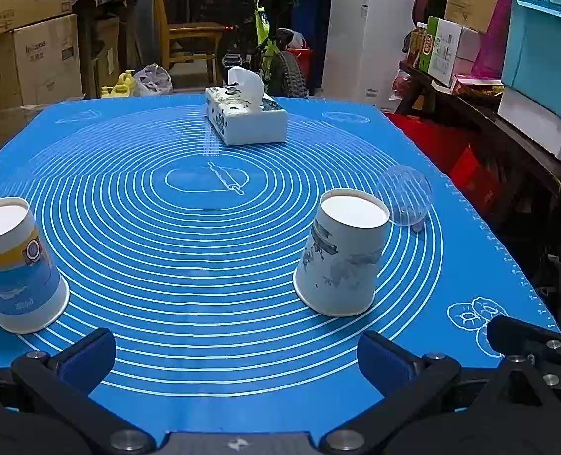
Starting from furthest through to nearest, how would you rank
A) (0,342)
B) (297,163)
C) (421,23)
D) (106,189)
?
(421,23) > (297,163) > (106,189) > (0,342)

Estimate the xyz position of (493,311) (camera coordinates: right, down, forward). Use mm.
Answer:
(201, 75, 297)

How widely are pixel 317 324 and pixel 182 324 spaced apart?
10.0 cm

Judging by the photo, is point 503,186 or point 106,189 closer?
point 106,189

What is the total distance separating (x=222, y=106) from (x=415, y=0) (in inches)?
52.23

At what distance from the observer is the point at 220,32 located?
1953 mm

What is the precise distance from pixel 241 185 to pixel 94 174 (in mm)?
183

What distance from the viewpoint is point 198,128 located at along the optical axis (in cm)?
54.7

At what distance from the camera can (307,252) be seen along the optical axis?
10.88 inches

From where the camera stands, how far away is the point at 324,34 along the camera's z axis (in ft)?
6.653

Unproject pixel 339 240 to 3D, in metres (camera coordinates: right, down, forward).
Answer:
(0.040, 0.009, 0.247)

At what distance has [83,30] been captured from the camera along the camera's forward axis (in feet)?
3.686

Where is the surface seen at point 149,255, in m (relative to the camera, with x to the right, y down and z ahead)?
(-0.115, 0.024, 0.310)

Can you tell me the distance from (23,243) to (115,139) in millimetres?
339

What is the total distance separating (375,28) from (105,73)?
125.6 centimetres

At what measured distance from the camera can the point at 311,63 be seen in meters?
2.210

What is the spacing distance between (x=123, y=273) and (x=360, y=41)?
5.137 ft

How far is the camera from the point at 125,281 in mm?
280

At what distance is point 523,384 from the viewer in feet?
0.240

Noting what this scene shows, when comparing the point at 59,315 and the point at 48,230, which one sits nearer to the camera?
the point at 59,315

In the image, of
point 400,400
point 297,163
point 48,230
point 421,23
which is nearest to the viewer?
point 400,400

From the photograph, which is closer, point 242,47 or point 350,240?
point 350,240

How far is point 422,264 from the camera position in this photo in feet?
1.114
